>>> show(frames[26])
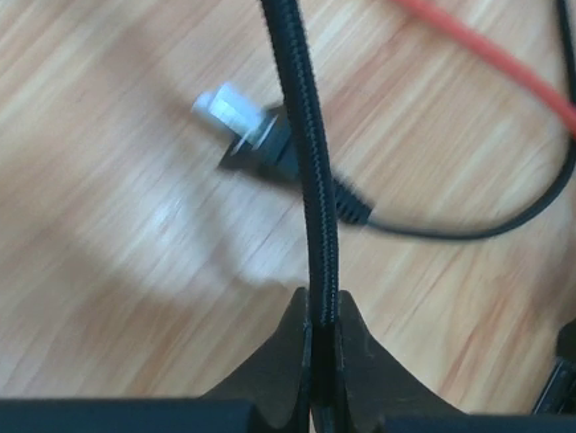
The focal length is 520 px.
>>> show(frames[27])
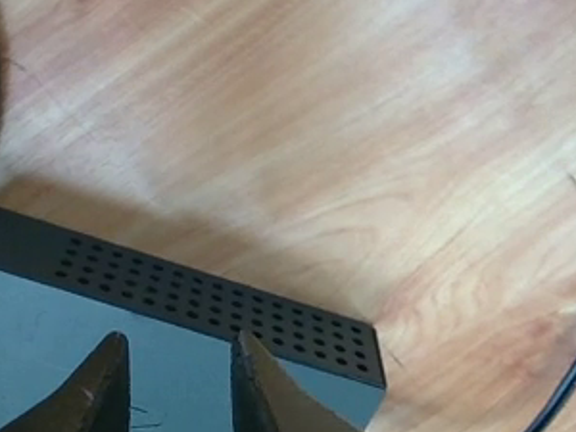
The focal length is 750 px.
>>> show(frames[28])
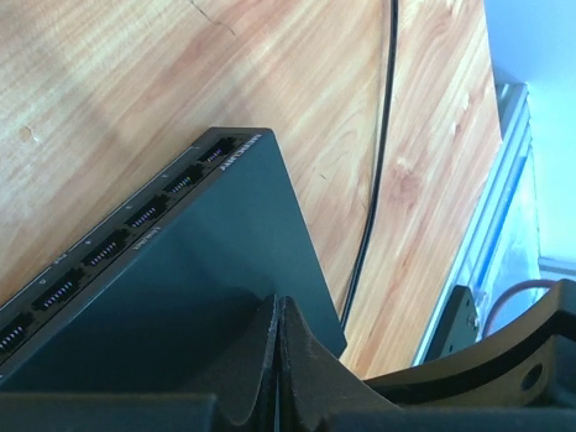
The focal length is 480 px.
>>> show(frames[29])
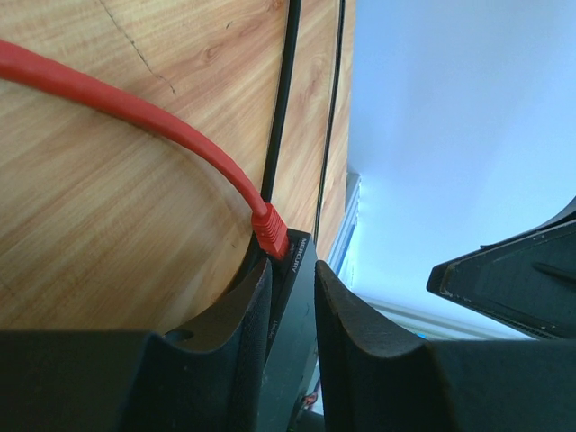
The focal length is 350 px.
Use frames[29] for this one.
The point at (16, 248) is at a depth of 66 millimeters.
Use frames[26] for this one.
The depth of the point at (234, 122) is 128 millimeters.
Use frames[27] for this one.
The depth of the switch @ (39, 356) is 158 millimeters.
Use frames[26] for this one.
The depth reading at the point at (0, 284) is 131 millimeters.
